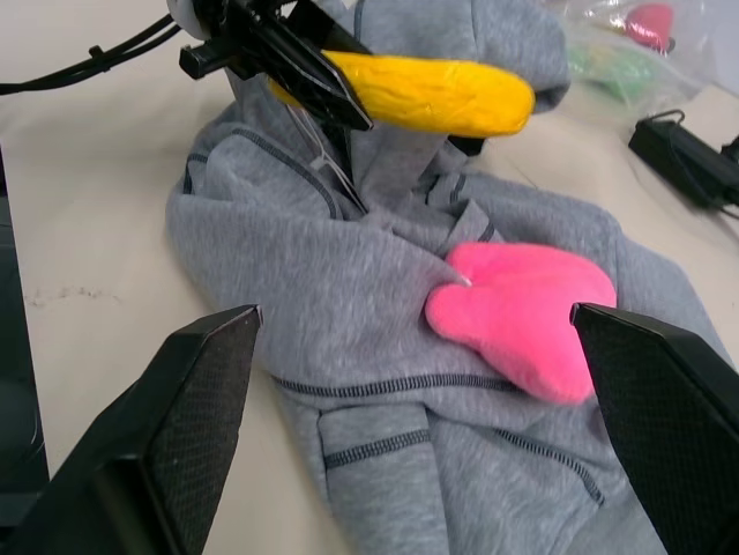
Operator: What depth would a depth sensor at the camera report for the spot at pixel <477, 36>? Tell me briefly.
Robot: Roughly 11.6 inches from the viewpoint.
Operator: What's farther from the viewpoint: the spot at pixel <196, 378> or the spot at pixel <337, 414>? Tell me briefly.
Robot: The spot at pixel <337, 414> lies farther out.
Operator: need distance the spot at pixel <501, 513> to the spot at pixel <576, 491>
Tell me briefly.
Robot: Around 2.1 inches, point to point.
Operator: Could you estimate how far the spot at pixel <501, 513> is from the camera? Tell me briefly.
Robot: Approximately 7.6 inches.
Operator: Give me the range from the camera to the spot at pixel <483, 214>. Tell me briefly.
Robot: Roughly 12.0 inches.
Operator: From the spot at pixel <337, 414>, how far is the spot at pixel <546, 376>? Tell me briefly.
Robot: Around 3.8 inches.
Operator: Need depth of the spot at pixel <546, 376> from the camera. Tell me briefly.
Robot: 8.3 inches, roughly.
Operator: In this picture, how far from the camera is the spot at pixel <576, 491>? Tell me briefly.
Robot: It's roughly 8.7 inches from the lens.
